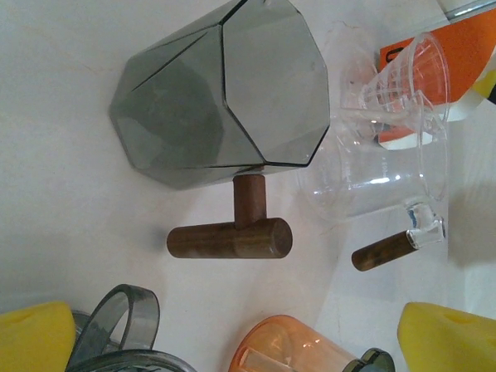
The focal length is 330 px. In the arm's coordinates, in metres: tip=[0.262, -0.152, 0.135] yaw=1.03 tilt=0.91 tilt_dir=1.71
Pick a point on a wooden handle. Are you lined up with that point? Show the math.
Wooden handle: pixel (395, 247)
Spot straight below the gripper: (141, 291)
Gap right in the picture: about 0.250 m
Gap up in the picture: about 0.001 m
Picture right, in the arm's axes = (cos(yaw), sin(yaw)) = (cos(1.03), sin(1.03)) = (0.515, 0.857)
Picture up, in the arm's axes = (-sin(yaw), cos(yaw)) = (-0.857, 0.515)
Move = gap right * picture right + gap up * picture up = 0.250 * (0.515, 0.857) + 0.001 * (-0.857, 0.515) = (0.128, 0.215) m
New position = tip + move = (0.262, -0.152) + (0.128, 0.215) = (0.390, 0.063) m
Distance to move = sqrt(0.128^2 + 0.215^2) = 0.250 m
Lined up (within 0.02 m)? 0.250 >= 0.02, so no
